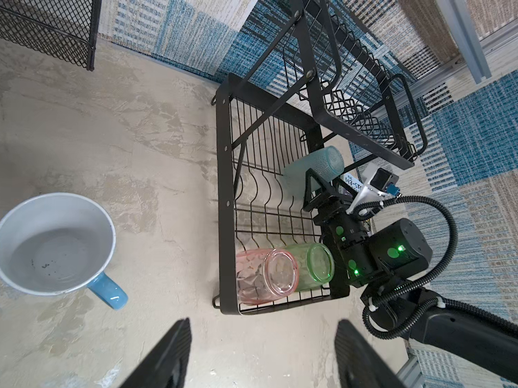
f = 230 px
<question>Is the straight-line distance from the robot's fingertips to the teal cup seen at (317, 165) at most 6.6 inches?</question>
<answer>No</answer>
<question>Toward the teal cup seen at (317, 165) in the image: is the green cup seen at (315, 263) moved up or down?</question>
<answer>up</answer>
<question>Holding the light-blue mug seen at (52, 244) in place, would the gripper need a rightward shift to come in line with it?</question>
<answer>No</answer>
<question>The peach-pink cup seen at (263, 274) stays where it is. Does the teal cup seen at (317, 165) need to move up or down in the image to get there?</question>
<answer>down</answer>
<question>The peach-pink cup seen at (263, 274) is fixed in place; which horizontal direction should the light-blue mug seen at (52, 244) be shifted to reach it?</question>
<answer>right</answer>
